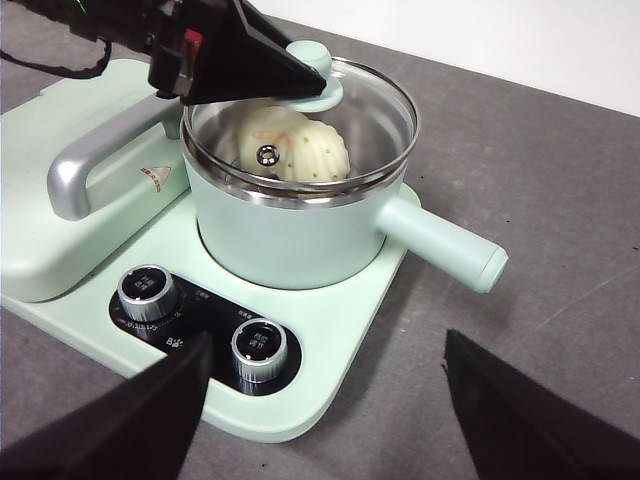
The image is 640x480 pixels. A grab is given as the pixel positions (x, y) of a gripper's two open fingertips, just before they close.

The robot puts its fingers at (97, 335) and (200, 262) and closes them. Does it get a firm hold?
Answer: No

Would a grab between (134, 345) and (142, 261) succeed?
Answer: Yes

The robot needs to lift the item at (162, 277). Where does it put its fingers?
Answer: [[114, 267], [196, 327]]

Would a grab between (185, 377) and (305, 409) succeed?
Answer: No

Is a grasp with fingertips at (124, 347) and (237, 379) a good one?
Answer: No

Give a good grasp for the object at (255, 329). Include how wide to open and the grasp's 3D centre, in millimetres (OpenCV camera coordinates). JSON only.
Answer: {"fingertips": [[213, 357], [305, 350]], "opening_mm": 56, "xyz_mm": [-41, 71, 277]}

